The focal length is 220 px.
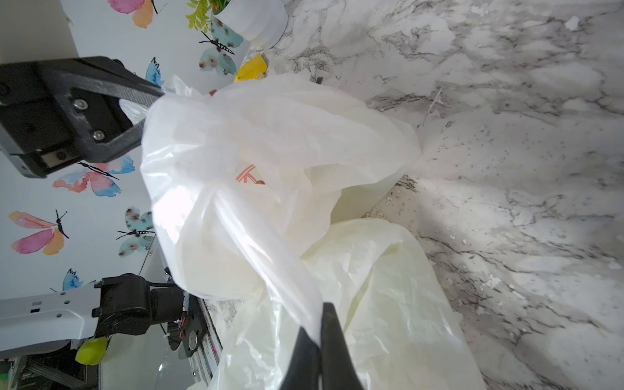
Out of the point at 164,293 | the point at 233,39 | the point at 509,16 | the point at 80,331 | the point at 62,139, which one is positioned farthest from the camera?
the point at 233,39

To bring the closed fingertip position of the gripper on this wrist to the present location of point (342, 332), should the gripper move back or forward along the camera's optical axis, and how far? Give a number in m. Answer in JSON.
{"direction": "back", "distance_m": 0.018}

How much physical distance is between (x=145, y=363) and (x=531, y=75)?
0.849 m

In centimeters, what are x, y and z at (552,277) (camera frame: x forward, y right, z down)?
(16.7, 18.4, 6.0)

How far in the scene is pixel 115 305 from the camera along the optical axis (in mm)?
361

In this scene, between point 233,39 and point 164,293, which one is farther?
point 233,39

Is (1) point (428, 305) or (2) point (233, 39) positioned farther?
(2) point (233, 39)

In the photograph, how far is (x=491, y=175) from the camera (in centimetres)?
20.4

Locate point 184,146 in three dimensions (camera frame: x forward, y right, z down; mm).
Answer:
(92, -54, -18)

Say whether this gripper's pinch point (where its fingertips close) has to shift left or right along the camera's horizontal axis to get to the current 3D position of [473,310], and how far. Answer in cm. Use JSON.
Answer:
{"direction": "right", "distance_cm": 13.9}

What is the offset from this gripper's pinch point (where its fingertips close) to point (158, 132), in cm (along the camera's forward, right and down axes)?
(0.2, -7.0, -7.6)

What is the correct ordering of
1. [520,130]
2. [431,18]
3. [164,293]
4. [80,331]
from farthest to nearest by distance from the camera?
[164,293], [80,331], [431,18], [520,130]

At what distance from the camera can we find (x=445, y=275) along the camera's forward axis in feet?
0.686

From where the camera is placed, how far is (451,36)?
25.4 centimetres

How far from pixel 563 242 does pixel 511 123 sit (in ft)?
0.336

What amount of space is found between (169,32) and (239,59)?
0.557 ft

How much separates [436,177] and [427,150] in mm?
31

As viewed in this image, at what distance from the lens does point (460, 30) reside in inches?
9.81

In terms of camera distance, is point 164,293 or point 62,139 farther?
point 164,293

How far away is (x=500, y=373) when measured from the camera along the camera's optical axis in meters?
0.173

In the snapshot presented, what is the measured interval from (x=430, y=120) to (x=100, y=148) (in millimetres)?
302

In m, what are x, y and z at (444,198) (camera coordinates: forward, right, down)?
(0.223, 0.134, 0.005)

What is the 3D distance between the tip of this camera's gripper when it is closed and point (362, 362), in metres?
0.083

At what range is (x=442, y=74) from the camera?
251 millimetres

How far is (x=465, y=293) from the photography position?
197 millimetres

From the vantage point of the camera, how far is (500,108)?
0.210 metres

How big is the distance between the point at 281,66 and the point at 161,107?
16.00 inches
